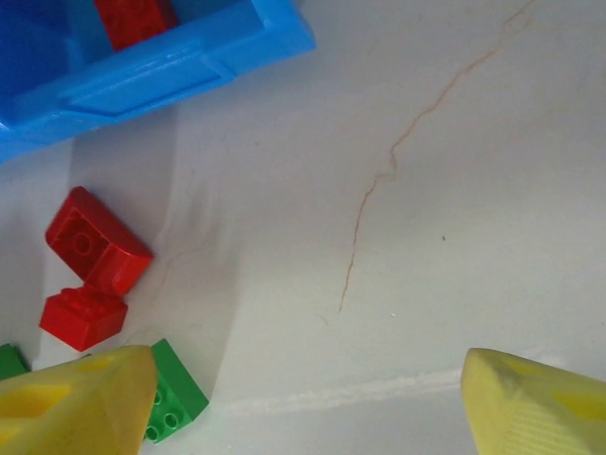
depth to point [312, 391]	21.3 centimetres
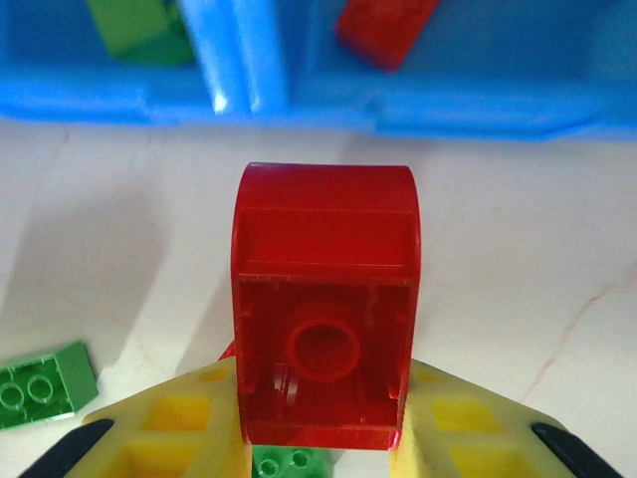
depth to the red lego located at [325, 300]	7.1 centimetres
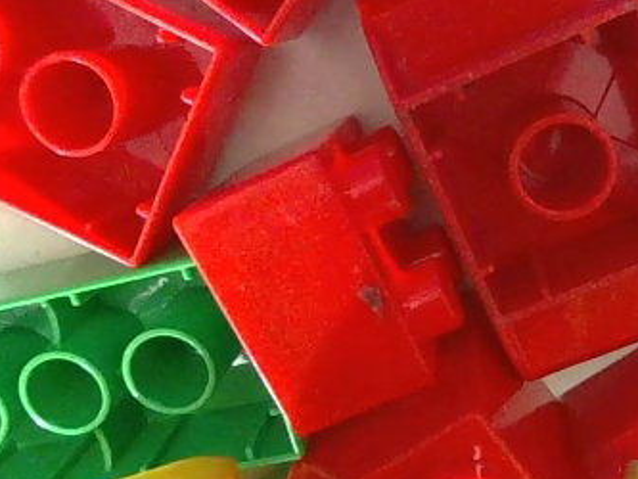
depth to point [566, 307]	9.4 centimetres
